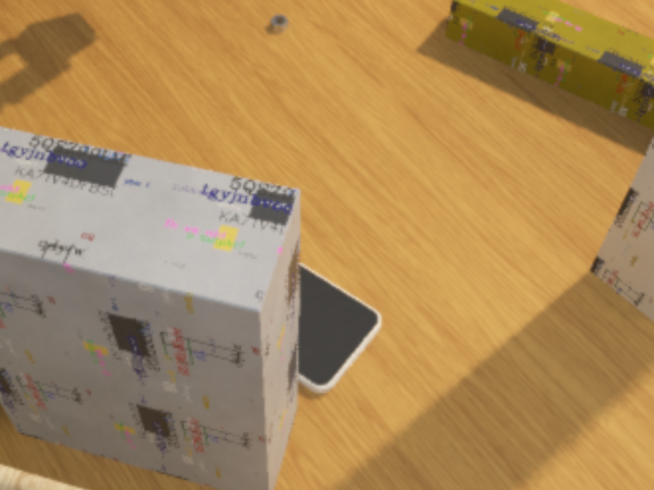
Is it the case that the spot at (489, 10) lies farther from the camera than the spot at (242, 200)?
(A) No
(B) Yes
=> B
the depth at the box at (568, 48)?
(A) 43.3 cm
(B) 113.1 cm
(C) 26.8 cm
(D) 70.0 cm
=> D
Compute the norm of the vector from the spot at (390, 342) to the box at (568, 48).
(A) 51.6 cm
(B) 73.2 cm
(C) 25.7 cm
(D) 36.4 cm
=> C
Give me the range from the camera to the spot at (338, 271).
(A) 63.3 cm
(B) 35.2 cm
(C) 113.8 cm
=> A
how far between the spot at (489, 10) and the spot at (340, 421)
(A) 33.2 cm
(B) 59.5 cm
=> A
